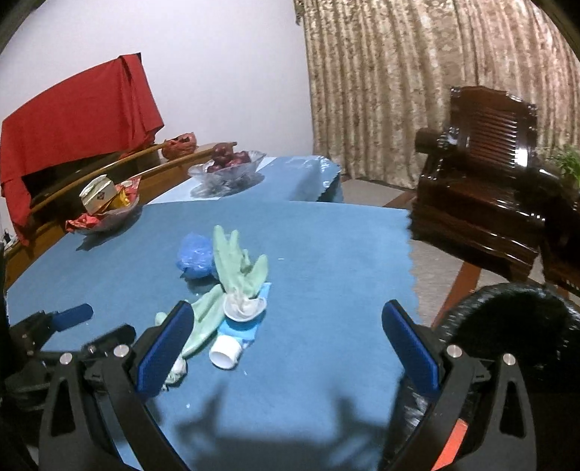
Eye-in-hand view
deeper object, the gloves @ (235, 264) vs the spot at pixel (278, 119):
spot at pixel (278, 119)
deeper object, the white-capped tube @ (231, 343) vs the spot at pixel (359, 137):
spot at pixel (359, 137)
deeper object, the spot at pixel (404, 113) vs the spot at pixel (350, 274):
spot at pixel (404, 113)
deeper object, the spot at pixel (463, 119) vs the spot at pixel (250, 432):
spot at pixel (463, 119)
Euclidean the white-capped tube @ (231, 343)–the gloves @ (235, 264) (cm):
11
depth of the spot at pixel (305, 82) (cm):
214
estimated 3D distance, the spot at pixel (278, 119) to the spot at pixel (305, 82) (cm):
61
